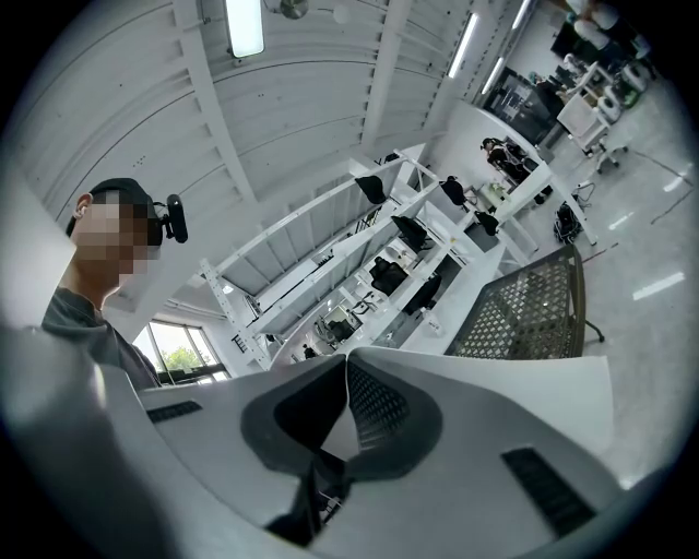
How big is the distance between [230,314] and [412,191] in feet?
7.35

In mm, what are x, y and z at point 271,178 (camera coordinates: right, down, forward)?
(-901, -1116, 1620)

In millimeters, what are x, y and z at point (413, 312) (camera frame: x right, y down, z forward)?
(715, 418, 1781)

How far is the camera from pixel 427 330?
1.14m

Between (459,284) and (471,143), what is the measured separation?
393.8 cm

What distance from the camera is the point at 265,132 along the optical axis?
1158 mm

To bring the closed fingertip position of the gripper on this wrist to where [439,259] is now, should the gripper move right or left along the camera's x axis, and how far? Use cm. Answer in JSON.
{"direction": "right", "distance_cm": 58.4}

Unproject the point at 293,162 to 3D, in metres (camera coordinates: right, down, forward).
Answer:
(-0.668, -1.335, 1.651)

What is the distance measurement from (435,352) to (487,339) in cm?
33.5

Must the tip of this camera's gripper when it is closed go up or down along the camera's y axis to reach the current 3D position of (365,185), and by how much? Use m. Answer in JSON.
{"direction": "up", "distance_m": 0.698}

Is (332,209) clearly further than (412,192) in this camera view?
No

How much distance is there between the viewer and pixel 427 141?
2.88m

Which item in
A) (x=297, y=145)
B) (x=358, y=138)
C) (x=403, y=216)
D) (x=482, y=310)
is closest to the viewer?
(x=482, y=310)

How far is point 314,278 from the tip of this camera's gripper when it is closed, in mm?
764

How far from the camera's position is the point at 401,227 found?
1014mm

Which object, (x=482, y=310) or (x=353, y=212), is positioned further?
(x=353, y=212)

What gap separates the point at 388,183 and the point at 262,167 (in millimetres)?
1350

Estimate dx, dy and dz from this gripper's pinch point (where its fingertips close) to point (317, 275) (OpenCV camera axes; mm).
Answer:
(-167, -55, 751)

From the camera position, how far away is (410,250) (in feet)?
12.12

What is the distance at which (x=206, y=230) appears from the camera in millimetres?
1391

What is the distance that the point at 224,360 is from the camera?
465.9 centimetres

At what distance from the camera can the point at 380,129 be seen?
6.654ft

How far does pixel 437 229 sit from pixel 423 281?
1156 millimetres

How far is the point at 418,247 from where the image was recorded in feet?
3.28

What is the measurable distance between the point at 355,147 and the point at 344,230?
1.55 metres

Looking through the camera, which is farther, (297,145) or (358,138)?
(358,138)

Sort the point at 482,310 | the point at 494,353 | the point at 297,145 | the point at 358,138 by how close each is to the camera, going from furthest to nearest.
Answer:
the point at 358,138 > the point at 297,145 > the point at 482,310 > the point at 494,353
